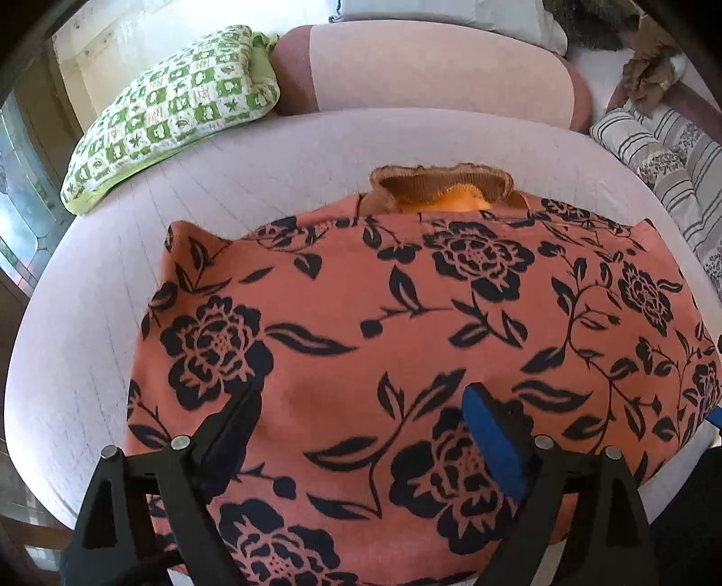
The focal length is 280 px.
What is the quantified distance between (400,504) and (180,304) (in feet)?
0.563

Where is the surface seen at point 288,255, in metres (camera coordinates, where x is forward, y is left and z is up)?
(0.179, 0.048, 0.036)

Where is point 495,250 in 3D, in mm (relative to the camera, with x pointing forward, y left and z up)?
(168, -92, 39)

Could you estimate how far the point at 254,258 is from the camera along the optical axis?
7.12 inches

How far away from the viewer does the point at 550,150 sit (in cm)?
30.2

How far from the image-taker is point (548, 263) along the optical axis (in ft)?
0.517

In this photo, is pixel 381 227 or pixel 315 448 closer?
pixel 315 448

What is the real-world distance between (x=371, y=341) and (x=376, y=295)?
0.094ft

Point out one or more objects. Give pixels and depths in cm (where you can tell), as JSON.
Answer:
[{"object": "floral garment", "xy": [406, 338], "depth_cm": 13.8}, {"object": "quilted bed", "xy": [113, 280]}]

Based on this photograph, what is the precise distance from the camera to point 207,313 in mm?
154

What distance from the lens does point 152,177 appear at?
0.336 m

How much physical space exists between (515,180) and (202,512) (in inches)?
13.58

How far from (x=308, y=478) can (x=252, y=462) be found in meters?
0.027

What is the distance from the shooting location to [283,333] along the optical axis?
14.3 cm

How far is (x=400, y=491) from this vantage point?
9.7cm

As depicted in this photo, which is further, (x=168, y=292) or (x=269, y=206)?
(x=269, y=206)

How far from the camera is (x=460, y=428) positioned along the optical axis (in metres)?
0.111

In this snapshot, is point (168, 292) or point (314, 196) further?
point (314, 196)
